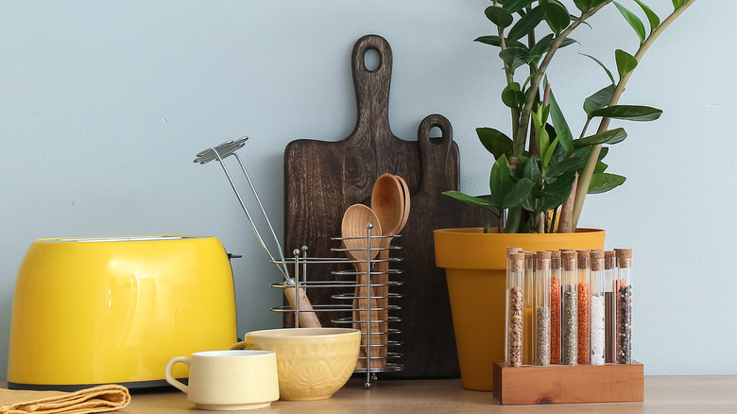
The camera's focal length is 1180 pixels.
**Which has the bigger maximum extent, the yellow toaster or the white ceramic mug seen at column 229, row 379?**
the yellow toaster

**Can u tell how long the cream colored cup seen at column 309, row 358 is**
0.5 feet

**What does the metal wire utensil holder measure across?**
0.5 feet

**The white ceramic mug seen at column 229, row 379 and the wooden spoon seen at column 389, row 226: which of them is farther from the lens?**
the wooden spoon

